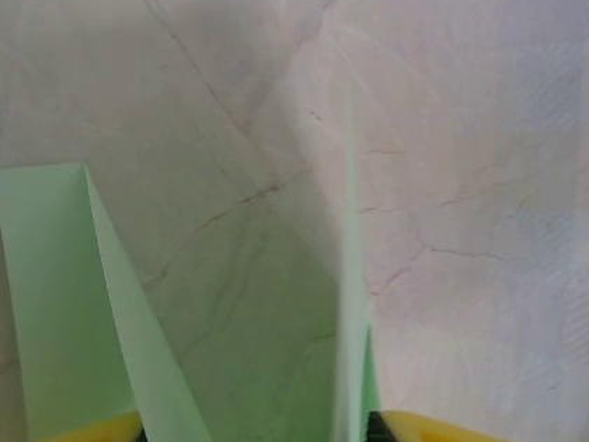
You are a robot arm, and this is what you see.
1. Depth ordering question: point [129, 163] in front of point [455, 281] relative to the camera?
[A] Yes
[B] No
[A] Yes
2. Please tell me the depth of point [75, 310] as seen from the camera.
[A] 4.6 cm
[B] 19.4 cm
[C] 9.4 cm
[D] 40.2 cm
[C] 9.4 cm
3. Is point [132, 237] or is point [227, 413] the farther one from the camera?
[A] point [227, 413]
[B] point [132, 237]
[A] point [227, 413]
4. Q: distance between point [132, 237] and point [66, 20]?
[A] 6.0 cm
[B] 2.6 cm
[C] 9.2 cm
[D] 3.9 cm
[D] 3.9 cm
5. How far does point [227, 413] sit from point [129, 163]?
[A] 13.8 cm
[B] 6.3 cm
[B] 6.3 cm
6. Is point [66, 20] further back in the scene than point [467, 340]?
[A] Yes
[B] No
[B] No
